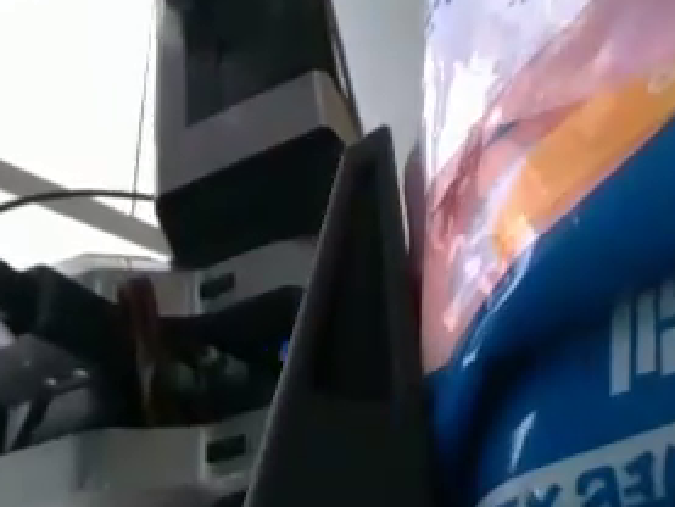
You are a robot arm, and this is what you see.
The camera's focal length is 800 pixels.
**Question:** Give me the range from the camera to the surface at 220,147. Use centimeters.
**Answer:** 54.7 cm.

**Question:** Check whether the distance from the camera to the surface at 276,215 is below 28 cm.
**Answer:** No.

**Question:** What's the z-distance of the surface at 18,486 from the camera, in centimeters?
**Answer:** 41.3 cm.

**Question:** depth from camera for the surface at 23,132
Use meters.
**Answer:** 1.928 m.

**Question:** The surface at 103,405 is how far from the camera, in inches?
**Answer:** 16.7 in.

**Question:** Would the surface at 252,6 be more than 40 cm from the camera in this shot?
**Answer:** Yes.

